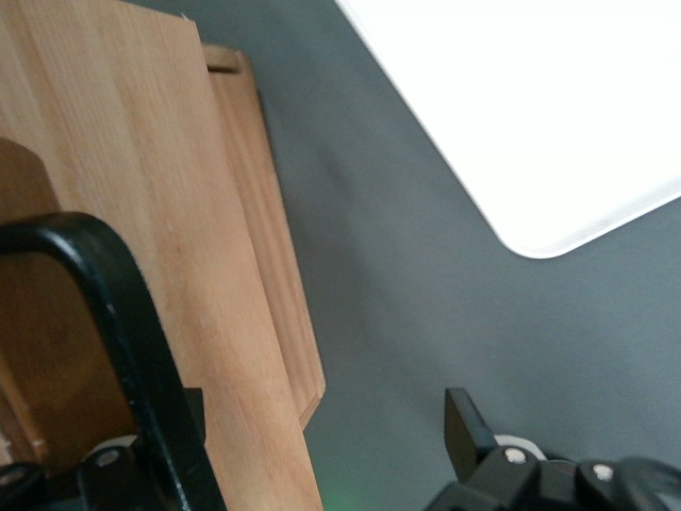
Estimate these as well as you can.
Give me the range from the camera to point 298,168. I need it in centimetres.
36.9 cm.
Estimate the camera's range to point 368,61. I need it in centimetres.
31.8 cm.
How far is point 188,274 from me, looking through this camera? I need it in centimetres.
Approximately 17.0 cm.
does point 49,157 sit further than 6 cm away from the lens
Yes
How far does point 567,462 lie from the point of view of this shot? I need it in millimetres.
Somewhere near 379 mm.
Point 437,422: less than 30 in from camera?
Yes
